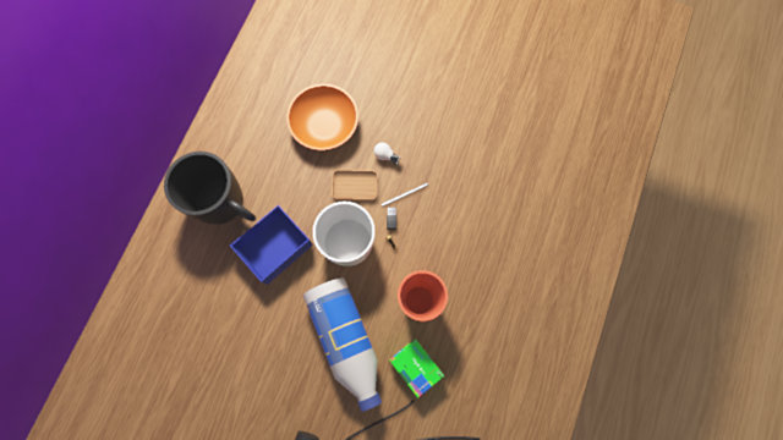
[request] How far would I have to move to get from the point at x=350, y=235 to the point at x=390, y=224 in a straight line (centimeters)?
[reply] approximately 6.2 cm
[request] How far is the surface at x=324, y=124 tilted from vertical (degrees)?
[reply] approximately 90°
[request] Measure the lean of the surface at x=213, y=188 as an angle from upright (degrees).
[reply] approximately 89°
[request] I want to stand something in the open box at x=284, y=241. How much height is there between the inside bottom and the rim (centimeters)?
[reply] approximately 3.8 cm
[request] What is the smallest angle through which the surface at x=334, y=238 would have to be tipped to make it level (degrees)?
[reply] approximately 0°
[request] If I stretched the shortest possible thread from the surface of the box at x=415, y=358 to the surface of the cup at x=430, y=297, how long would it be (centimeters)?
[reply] approximately 2.9 cm
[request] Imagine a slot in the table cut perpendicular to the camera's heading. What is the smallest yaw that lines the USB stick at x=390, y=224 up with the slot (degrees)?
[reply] approximately 90°
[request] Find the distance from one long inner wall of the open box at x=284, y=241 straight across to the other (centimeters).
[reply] approximately 6.7 cm
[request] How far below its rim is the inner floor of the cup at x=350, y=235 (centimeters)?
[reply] approximately 7.2 cm
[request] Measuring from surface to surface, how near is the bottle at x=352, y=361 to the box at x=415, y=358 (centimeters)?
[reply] approximately 1.6 cm
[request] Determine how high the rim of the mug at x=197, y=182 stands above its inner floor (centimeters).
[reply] approximately 8.6 cm
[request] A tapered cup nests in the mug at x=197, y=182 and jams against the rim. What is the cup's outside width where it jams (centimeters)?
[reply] approximately 8.1 cm
